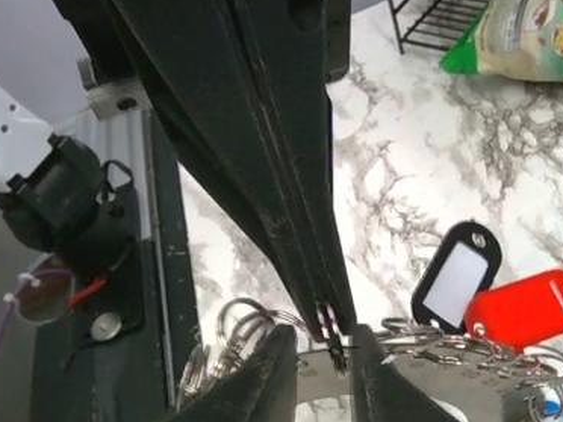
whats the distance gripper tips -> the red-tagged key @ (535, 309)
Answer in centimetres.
About 8.3 centimetres from the red-tagged key @ (535, 309).
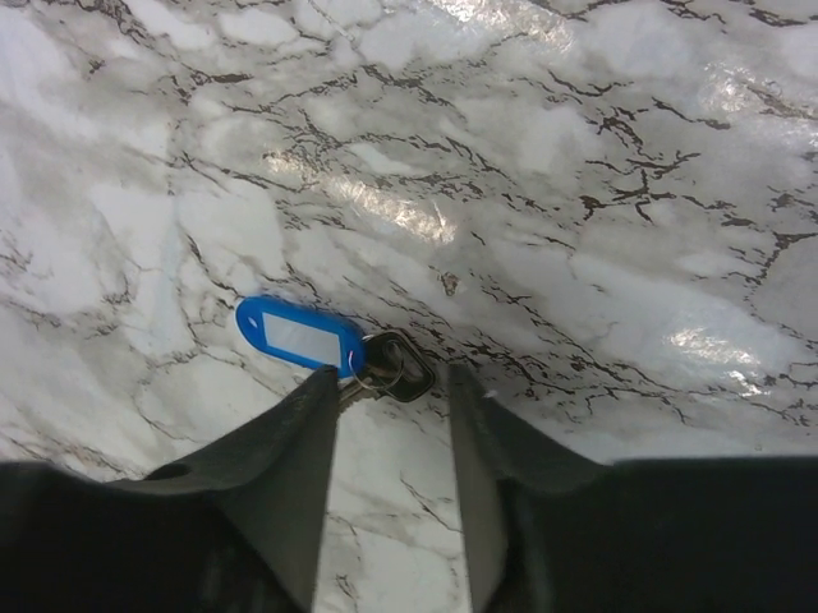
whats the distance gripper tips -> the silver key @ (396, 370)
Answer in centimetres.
About 1.1 centimetres from the silver key @ (396, 370).
